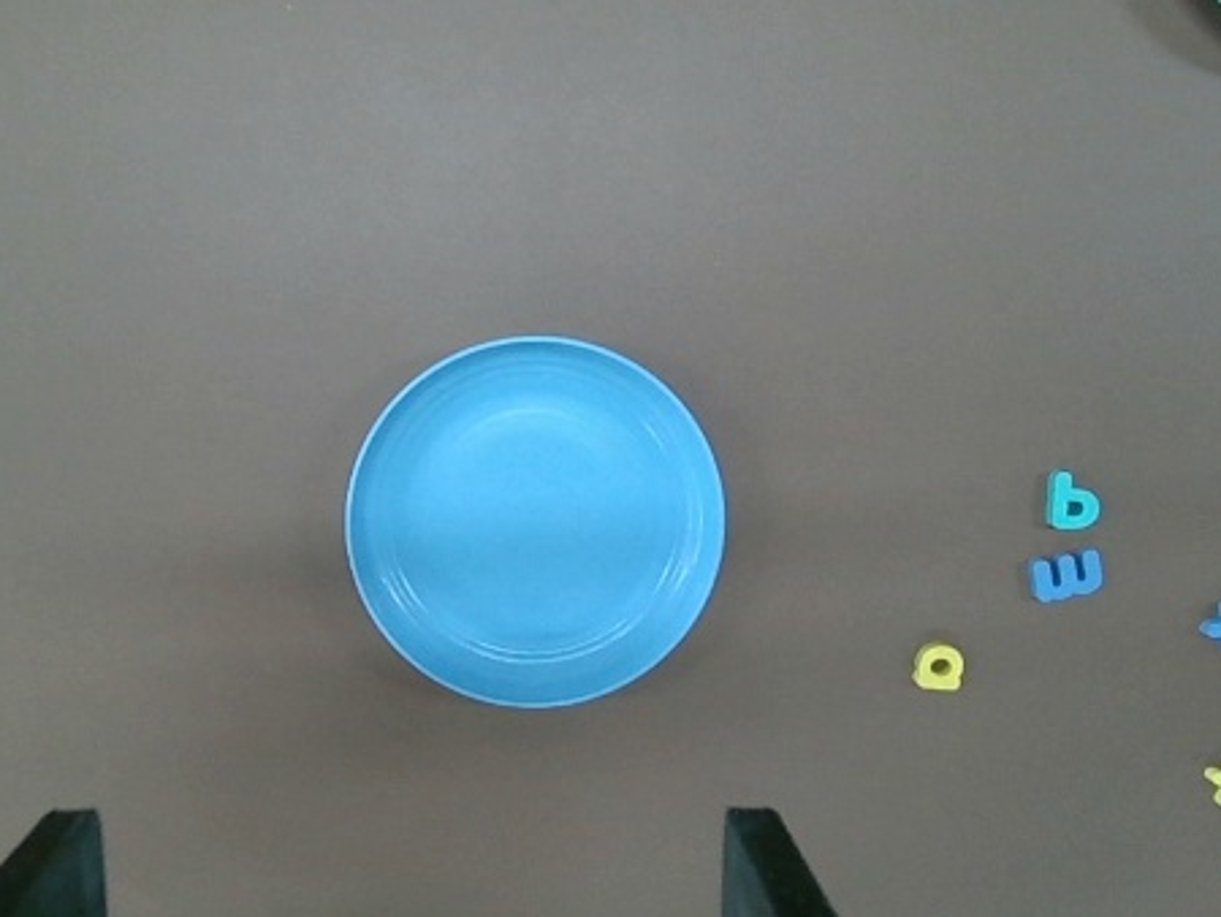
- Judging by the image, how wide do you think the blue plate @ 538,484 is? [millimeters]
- 195 mm
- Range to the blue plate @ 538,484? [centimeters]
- 56.5 cm
